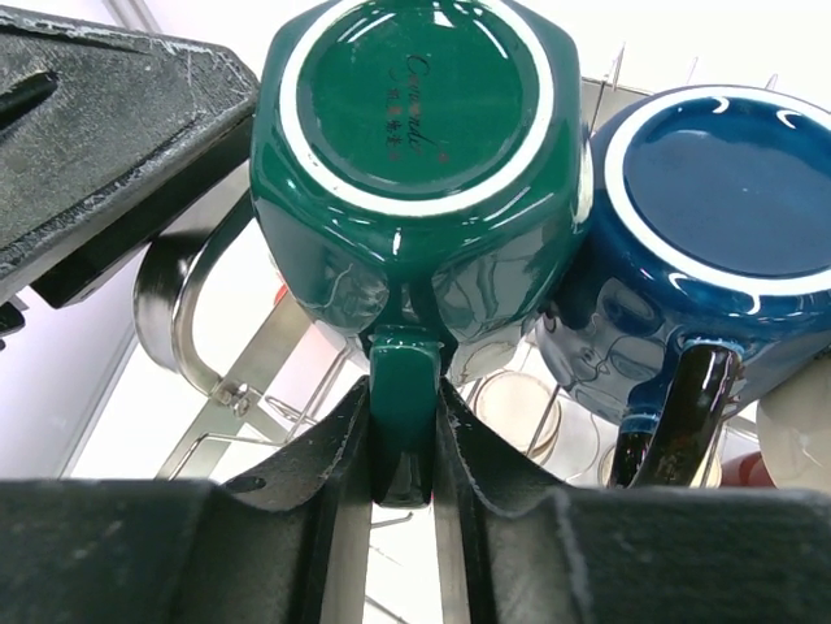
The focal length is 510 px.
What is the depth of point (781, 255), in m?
0.12
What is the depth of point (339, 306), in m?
0.11
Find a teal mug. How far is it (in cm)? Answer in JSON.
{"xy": [422, 163], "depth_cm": 9.6}
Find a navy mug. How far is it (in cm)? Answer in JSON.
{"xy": [691, 302], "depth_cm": 12.2}
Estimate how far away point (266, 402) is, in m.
0.21
